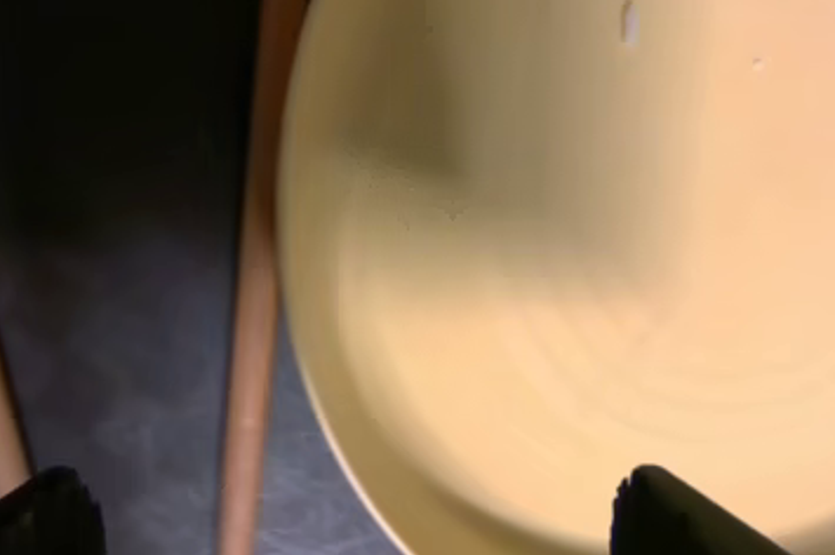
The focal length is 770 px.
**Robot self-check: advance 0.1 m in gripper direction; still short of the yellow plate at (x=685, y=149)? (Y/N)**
N

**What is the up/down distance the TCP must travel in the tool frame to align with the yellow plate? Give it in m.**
up: 0.027

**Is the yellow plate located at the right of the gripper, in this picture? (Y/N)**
Y

